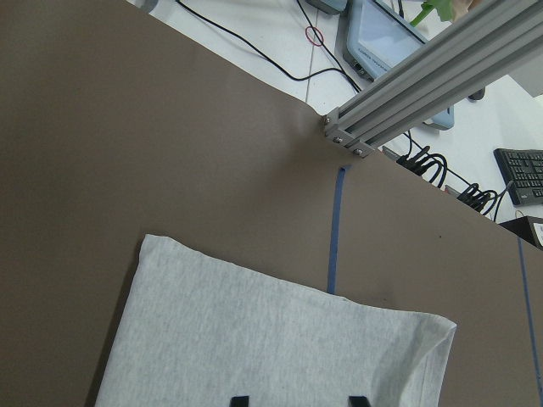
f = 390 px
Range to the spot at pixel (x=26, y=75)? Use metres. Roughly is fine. 0.30 m
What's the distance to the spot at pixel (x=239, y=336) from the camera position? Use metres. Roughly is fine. 0.33 m
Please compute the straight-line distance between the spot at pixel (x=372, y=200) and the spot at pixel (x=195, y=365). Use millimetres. 287 mm
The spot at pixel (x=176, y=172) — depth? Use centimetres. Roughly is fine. 35 cm
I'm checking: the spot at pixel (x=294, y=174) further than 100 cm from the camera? no
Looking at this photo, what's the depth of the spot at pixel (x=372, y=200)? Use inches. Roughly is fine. 19 in
